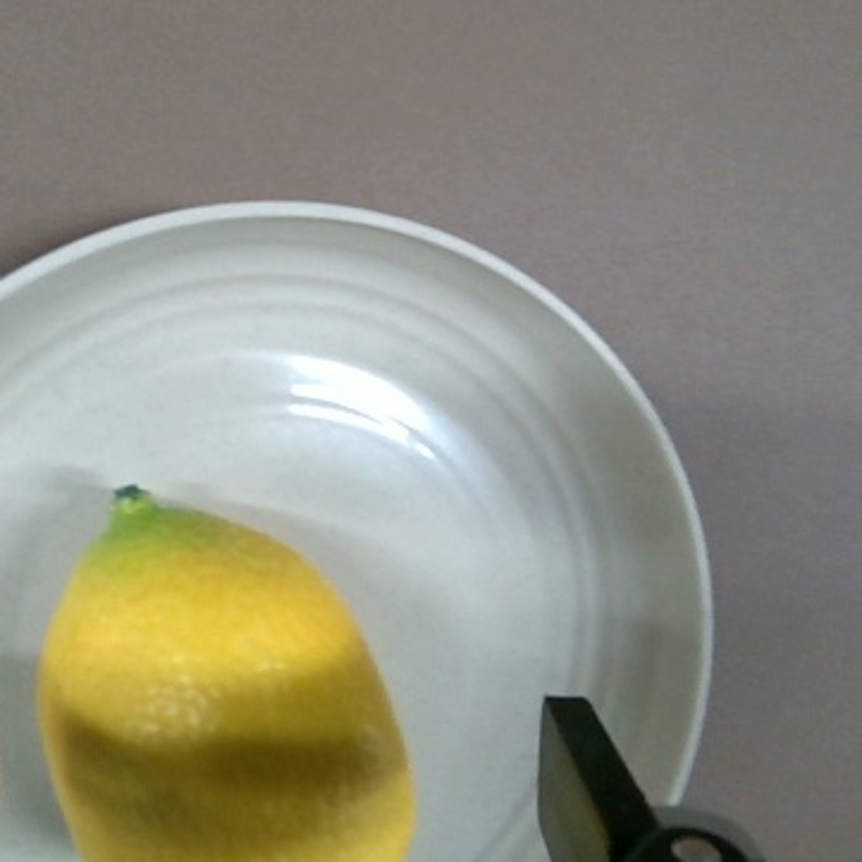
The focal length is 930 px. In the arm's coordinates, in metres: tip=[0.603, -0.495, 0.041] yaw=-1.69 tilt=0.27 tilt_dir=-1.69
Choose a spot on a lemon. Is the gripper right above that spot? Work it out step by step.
Lemon: at (223, 748)
Where the gripper would land: (269, 739)
Offset right in the image ≈ -0.010 m
Offset up in the image ≈ 0.009 m
Image right, in the arm's axes = (cos(yaw), sin(yaw)) = (cos(-1.69), sin(-1.69)) = (-0.119, -0.993)
Image up, in the arm's axes = (-sin(yaw), cos(yaw)) = (0.993, -0.119)
Move = offset right * image right + offset up * image up = -0.010 * (-0.119, -0.993) + 0.009 * (0.993, -0.119) = (0.010, 0.009) m
Target = tip + move = (0.603, -0.495) + (0.010, 0.009) = (0.613, -0.486) m
Length of the move = sqrt(0.010^2 + 0.009^2) = 0.013 m
Lined up (within 0.02 m)? 0.013 < 0.02, so yes
